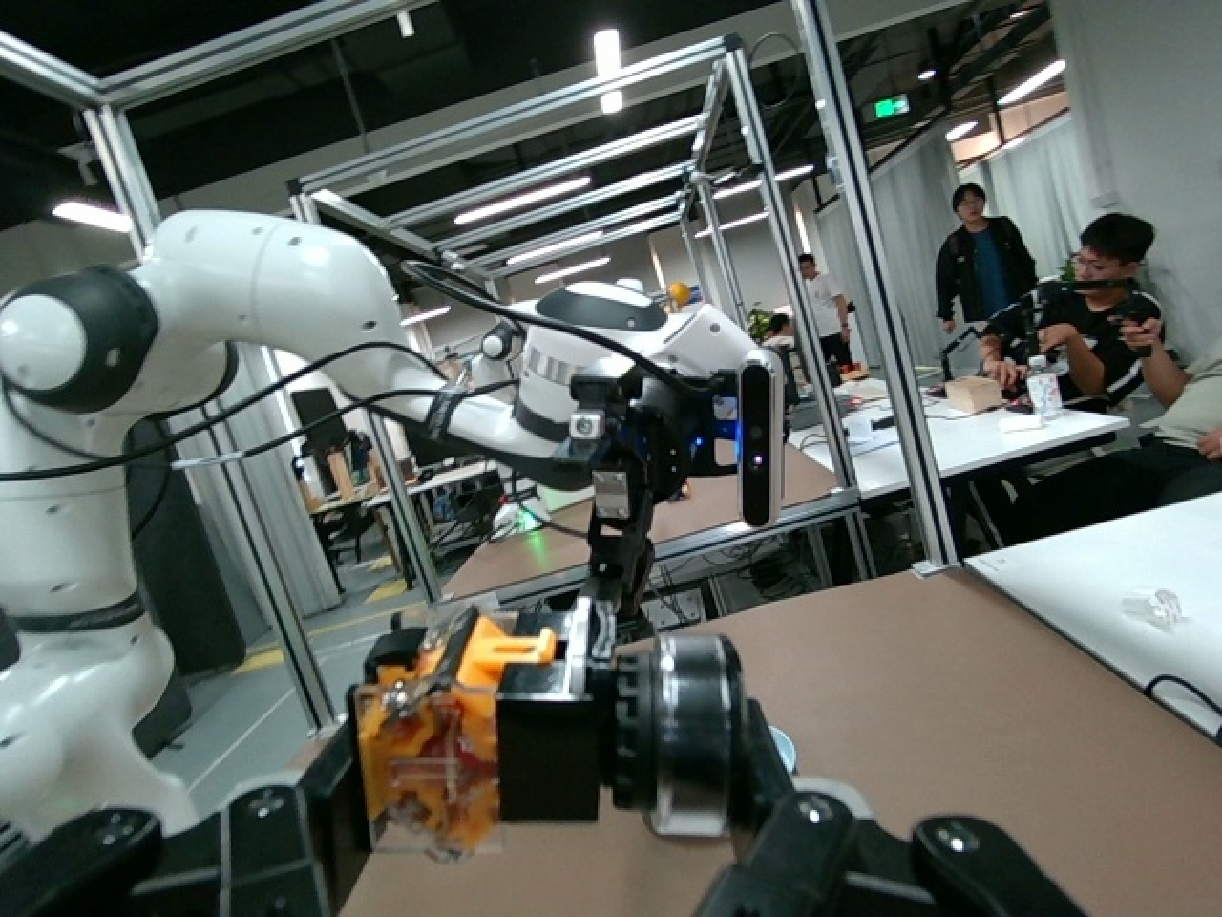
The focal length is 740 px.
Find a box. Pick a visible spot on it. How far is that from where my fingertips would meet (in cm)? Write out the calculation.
Where the fingertips would meet: at (567, 730), depth ≈ 16.4 cm
Box: at (974, 392), depth ≈ 251.3 cm
Forward = object depth - fingertip depth = 251.3 - 16.4 = 234.9 cm
Right of the fingertips ≈ 123.7 cm
Down from the fingertips ≈ -29.6 cm
Straight-line distance = sqrt(forward^2 + right^2 + down^2) = sqrt(234.9^2 + 123.7^2 + (-29.6)^2) = 267.1 cm
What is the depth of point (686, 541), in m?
1.97
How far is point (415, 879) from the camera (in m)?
0.84
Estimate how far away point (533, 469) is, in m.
0.53
